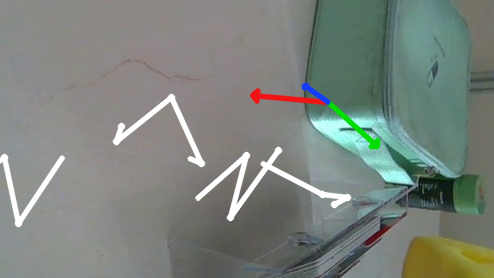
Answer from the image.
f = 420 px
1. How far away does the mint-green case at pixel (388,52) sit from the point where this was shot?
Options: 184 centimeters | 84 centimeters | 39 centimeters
39 centimeters
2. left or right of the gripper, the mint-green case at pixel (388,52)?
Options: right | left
right
